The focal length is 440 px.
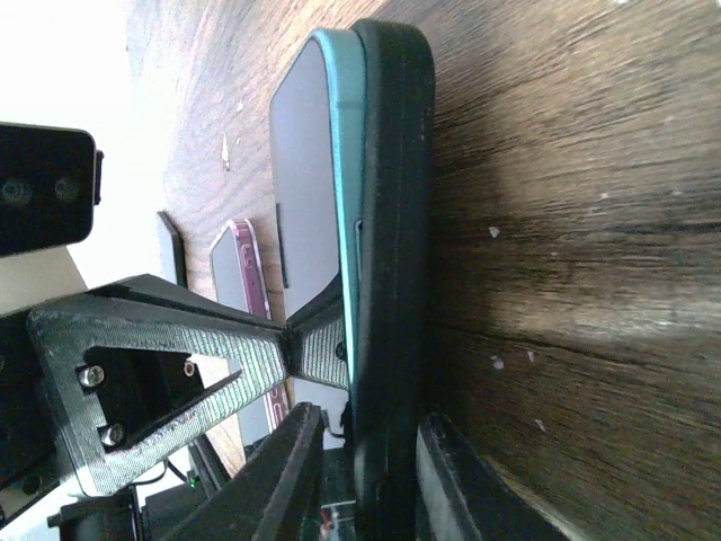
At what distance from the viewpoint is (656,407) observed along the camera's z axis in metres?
0.064

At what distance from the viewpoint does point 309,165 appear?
0.101m

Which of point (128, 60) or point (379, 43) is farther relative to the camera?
point (128, 60)

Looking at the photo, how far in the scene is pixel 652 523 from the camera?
0.067 metres

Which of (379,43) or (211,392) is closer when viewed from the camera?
(379,43)

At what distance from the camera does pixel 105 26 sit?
0.704m

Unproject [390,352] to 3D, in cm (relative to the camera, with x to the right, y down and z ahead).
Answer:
(0.6, 1.4, 7.6)

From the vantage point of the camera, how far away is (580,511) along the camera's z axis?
0.078m

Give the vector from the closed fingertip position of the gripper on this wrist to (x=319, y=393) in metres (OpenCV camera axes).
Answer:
(-0.013, 0.003, 0.036)

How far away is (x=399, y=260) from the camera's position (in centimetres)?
7.3

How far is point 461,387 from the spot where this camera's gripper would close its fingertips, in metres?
0.024

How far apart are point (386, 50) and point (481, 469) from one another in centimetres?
6.5

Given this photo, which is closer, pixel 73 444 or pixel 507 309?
pixel 507 309

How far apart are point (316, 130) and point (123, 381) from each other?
11.7cm

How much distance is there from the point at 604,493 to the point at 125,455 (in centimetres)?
13.8

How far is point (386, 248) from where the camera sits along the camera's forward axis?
72 mm

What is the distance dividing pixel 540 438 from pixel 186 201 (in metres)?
0.365

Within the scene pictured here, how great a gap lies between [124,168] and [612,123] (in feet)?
2.608

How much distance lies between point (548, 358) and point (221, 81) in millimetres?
229

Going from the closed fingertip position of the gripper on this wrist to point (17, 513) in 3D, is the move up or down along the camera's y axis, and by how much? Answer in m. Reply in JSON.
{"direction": "down", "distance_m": 0.043}

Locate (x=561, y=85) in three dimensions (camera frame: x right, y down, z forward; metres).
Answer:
(0.033, -0.030, 0.070)

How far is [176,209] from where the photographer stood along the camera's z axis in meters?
0.442

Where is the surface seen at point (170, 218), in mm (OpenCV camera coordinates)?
(-211, -59, 493)

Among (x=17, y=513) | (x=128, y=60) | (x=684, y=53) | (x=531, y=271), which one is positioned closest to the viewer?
(x=684, y=53)

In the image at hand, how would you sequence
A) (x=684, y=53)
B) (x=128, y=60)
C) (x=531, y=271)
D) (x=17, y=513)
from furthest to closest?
(x=128, y=60) > (x=17, y=513) > (x=531, y=271) > (x=684, y=53)

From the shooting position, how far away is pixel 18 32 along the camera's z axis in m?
0.651

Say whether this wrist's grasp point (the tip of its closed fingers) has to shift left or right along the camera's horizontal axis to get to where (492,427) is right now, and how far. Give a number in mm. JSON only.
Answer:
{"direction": "right", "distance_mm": 27}
